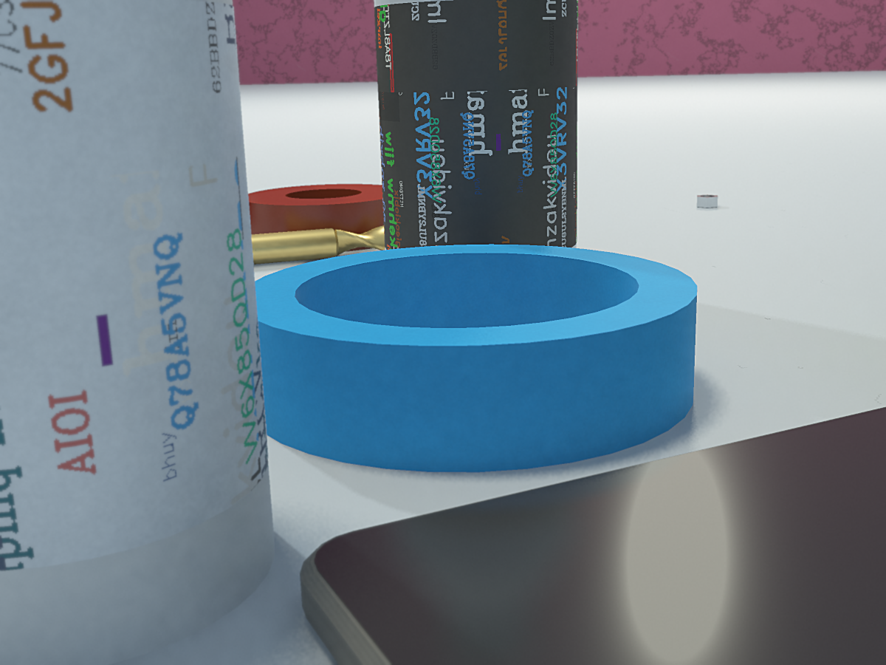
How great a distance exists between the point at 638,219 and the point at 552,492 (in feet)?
1.054

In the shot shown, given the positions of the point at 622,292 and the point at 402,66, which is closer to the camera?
the point at 622,292

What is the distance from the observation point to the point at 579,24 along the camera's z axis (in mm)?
2947

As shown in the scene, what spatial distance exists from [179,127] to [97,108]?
0.011 meters

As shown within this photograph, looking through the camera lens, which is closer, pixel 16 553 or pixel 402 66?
pixel 16 553

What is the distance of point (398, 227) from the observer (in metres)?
0.315

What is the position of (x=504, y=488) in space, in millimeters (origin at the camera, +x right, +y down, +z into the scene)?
(11, 27, 182)

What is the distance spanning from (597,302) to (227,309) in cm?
13.3

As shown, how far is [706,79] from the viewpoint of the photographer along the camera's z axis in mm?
2453

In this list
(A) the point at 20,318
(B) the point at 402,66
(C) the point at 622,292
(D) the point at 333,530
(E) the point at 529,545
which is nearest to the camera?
(A) the point at 20,318

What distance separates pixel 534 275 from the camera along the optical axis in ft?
0.869

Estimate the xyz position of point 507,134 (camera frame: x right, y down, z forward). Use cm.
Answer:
(1.8, -5.6, 29.5)

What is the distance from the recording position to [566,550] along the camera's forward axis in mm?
141

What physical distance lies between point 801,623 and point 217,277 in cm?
8.3

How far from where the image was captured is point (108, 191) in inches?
4.71

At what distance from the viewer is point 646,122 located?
42.50 inches

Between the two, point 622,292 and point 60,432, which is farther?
point 622,292

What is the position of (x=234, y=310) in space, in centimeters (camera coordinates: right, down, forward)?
(-2.8, -0.3, 13.9)

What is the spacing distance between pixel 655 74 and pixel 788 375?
282.3cm

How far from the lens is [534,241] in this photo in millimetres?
307

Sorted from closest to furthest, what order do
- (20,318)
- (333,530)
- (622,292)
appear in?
(20,318) < (333,530) < (622,292)

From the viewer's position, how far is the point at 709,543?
14.1 centimetres

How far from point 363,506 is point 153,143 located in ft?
0.254
